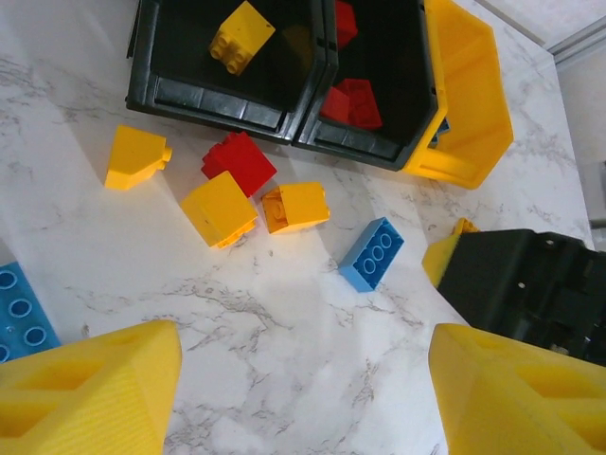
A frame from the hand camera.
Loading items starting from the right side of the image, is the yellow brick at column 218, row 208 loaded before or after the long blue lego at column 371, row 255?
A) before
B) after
B
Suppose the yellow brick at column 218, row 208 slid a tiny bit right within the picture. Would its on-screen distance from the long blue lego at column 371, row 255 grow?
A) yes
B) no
B
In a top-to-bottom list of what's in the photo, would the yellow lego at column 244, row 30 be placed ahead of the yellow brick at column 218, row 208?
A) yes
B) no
A
